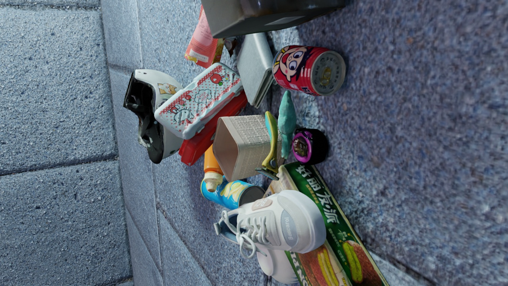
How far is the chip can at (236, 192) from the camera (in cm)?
82.0
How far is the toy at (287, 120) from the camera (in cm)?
58.9
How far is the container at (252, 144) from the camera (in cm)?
65.5
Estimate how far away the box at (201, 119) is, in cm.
70.2
